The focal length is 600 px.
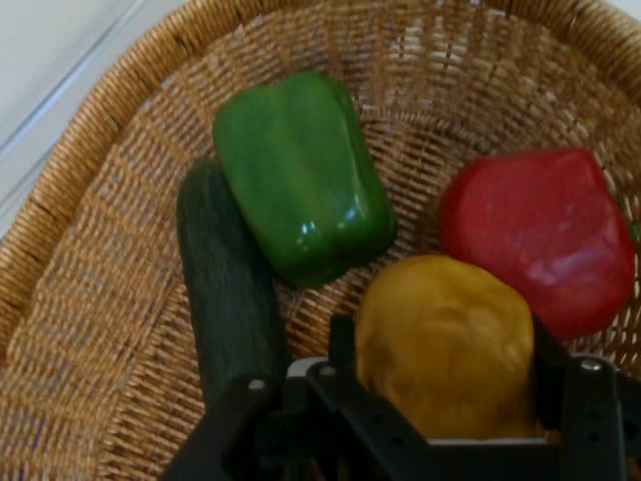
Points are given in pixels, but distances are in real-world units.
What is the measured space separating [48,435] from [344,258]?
0.165m

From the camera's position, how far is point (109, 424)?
299mm

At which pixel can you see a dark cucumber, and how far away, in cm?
(231,291), 28.2 cm

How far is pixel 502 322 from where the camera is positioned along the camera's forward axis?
6.04 inches

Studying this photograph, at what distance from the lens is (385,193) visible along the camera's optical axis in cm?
27.4

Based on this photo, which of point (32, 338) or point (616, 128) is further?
point (32, 338)

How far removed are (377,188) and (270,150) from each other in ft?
0.166

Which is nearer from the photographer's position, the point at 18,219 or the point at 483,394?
the point at 483,394

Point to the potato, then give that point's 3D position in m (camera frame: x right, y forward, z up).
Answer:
[446, 346], at (0.031, 0.150, -0.026)

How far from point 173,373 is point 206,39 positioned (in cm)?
16.8

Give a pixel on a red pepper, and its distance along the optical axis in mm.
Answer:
[541, 235], 223 mm

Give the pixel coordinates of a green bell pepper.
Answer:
(301, 175)

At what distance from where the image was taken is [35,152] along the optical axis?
0.388 metres

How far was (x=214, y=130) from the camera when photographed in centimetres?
29.4

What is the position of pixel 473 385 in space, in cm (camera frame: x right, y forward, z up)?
(3.7, 14.6, -3.5)

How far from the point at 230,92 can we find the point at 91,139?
74 millimetres

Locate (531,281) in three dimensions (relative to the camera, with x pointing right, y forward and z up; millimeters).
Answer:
(76, 219, -15)

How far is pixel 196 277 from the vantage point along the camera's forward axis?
11.44 inches

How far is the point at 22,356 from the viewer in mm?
285

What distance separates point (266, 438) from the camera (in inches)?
5.05

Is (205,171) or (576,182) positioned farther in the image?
(205,171)
